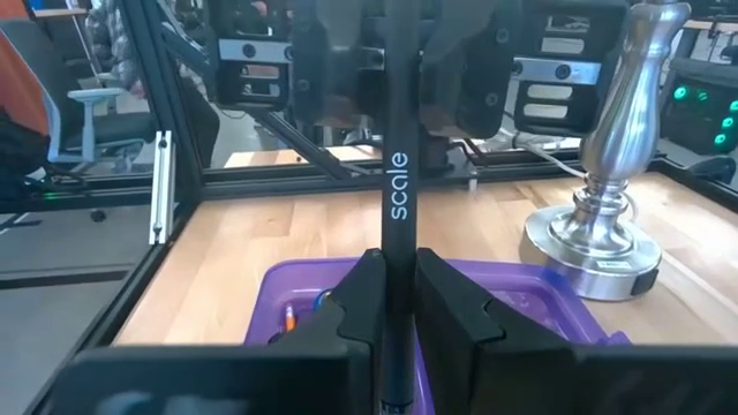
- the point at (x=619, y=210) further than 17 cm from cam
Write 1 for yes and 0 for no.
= 1
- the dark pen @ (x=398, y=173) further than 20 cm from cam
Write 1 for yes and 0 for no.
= 0
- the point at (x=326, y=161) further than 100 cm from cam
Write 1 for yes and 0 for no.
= 0
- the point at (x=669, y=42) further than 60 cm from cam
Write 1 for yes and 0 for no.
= 0
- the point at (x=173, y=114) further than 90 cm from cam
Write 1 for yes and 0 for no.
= 0
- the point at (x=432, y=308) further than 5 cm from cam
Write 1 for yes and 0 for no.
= 1
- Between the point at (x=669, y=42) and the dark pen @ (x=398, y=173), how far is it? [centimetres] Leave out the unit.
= 31.1
